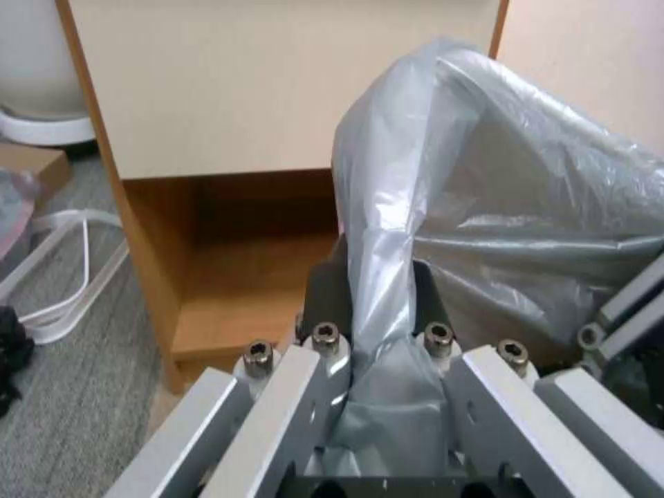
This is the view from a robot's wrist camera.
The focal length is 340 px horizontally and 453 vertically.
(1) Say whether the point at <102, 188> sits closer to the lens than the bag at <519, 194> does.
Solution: no
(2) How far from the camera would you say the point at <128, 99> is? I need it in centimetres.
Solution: about 29.6 cm
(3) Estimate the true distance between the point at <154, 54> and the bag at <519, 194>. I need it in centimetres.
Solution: about 28.9 cm
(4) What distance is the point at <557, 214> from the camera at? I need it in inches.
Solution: about 5.5 in
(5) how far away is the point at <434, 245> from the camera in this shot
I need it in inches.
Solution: about 6.1 in
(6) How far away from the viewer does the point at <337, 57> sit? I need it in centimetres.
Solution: about 30.7 cm
